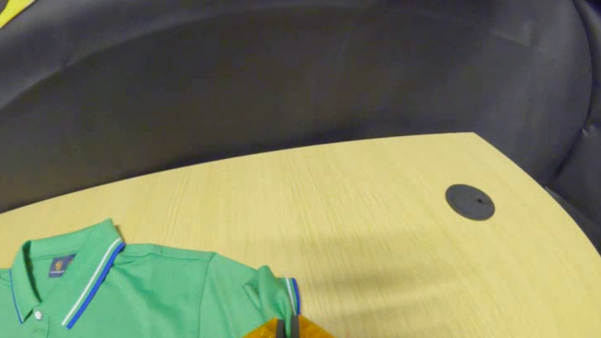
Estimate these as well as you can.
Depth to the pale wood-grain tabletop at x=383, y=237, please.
0.186 metres
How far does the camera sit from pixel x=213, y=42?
0.228 metres
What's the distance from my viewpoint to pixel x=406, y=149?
0.298 metres
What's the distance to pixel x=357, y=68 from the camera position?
0.277 metres
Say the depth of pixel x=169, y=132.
0.277 metres
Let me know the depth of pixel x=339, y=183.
0.248 metres
